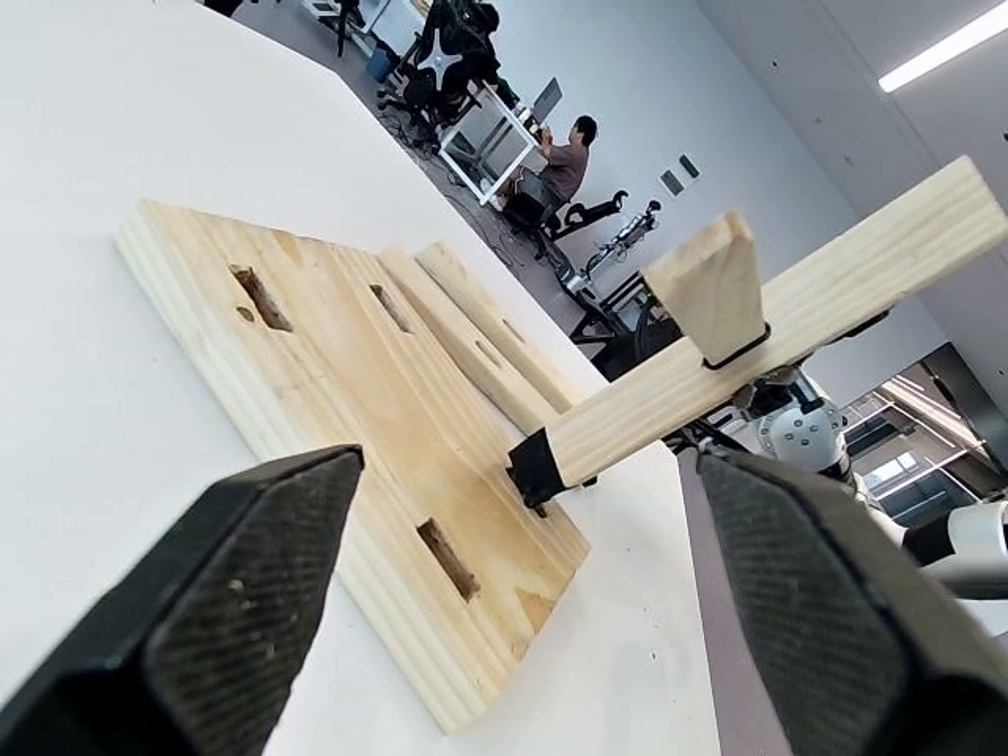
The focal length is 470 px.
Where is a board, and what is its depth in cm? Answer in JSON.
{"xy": [317, 355], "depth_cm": 21.4}
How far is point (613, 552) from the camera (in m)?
0.374
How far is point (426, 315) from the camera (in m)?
0.351
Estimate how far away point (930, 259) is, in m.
0.200
